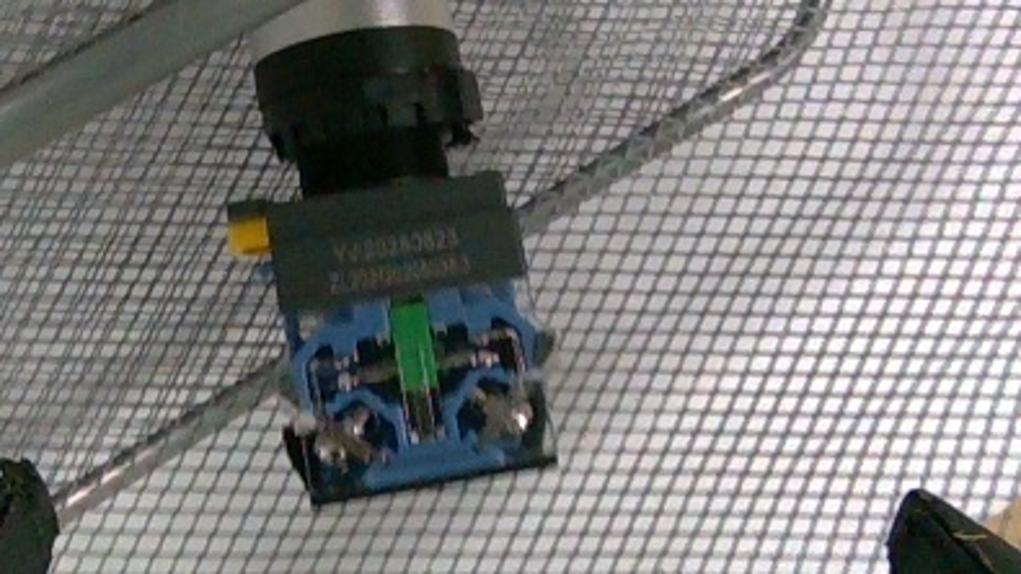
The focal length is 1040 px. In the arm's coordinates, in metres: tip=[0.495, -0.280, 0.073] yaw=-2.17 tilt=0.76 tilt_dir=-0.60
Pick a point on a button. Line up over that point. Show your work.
Button: pixel (399, 303)
Spot straight below the gripper: (422, 489)
Error right in the picture ≈ -0.004 m
Error up in the picture ≈ 0.024 m
Picture right, in the arm's axes = (cos(yaw), sin(yaw)) = (cos(-2.17), sin(-2.17)) = (-0.564, -0.826)
Picture up, in the arm's axes = (-sin(yaw), cos(yaw)) = (0.826, -0.564)
Move = error right · picture right + error up · picture up = -0.004 · (-0.564, -0.826) + 0.024 · (0.826, -0.564) = (0.022, -0.010) m
Goal = tip + move = (0.495, -0.280) + (0.022, -0.010) = (0.517, -0.290) m
Length of the move = √(0.022² + (-0.010)²) = 0.024 m
Already lined up (within 0.02 m)? 0.024 ≥ 0.02, so no
